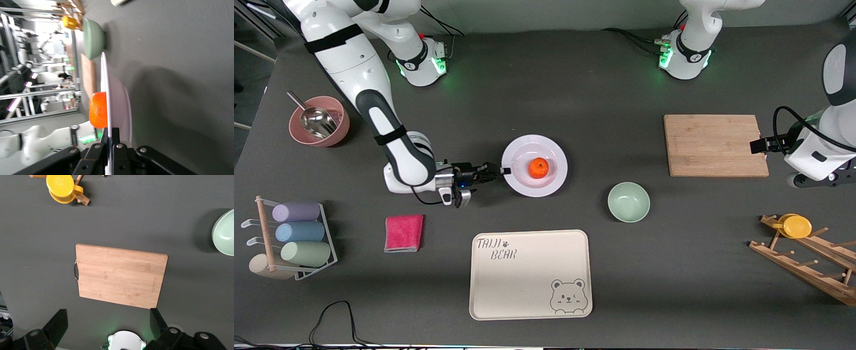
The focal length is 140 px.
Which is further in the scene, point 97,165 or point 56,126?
point 56,126

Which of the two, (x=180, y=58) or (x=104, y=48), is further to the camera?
(x=104, y=48)

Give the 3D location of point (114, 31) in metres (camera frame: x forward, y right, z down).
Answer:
(0.381, -0.010, -0.152)

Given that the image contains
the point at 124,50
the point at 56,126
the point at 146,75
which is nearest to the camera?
the point at 146,75

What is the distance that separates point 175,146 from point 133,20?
23.8 cm

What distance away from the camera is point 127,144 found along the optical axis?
5.26 inches

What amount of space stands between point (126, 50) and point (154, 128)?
17.9 centimetres

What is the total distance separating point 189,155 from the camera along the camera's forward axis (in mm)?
180

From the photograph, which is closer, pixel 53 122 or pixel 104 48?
pixel 104 48

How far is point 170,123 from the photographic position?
0.21 metres

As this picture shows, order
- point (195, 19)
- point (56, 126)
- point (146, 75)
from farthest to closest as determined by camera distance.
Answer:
point (56, 126), point (146, 75), point (195, 19)

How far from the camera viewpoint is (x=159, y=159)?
10.1cm

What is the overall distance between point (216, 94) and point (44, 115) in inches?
59.08

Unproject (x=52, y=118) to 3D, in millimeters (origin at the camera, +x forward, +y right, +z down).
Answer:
(1334, -626, 295)

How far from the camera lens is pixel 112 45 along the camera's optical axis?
1.323ft

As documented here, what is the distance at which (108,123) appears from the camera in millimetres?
145

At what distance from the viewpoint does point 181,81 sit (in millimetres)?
181

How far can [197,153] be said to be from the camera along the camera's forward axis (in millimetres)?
168

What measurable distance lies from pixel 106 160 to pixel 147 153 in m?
0.04

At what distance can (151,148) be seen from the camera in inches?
4.54

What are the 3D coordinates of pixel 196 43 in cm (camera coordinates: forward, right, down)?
(15.4, 8.6, -4.9)

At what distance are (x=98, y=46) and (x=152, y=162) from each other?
394mm

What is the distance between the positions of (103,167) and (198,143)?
11.6 centimetres
